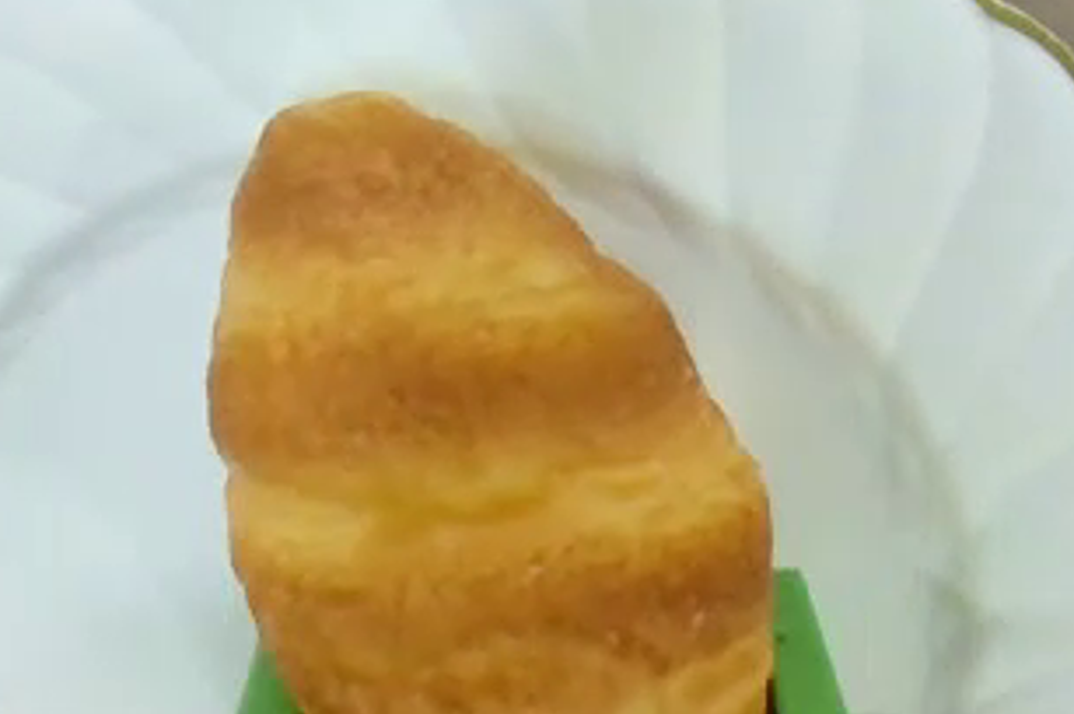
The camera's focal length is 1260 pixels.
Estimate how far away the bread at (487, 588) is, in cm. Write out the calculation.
Actual size ≈ 4.9 cm
Edge pixels: (255, 624), (770, 546)
Size in the image = √((770 - 255)² + (624 - 546)²) = 521 px
Depth = focal length · actual size / size in the image = 1260 · 4.9 / 521 = 11.9 cm
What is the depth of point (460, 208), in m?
0.118
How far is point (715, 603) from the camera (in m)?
0.111
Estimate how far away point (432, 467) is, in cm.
11.0
